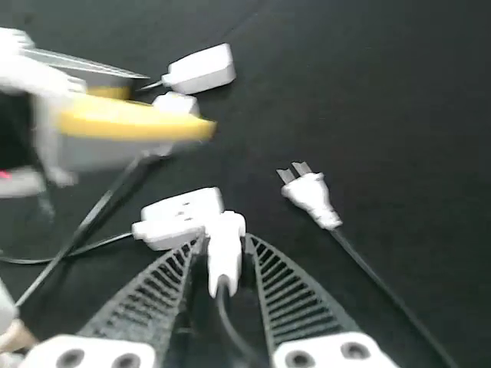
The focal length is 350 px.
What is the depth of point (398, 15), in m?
0.31
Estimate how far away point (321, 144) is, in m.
0.25
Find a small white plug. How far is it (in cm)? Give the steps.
Location: (305, 191)
Opposite edges: (294, 203), (327, 190)
Size in the image = √((327 − 294)² + (203 − 190)²) = 35 px
Real size ≈ 2.4 cm
Distance from the camera = focal length × real size ÷ size in the image = 350 × 2.4 ÷ 35 = 24.0 cm
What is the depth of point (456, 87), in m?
0.26
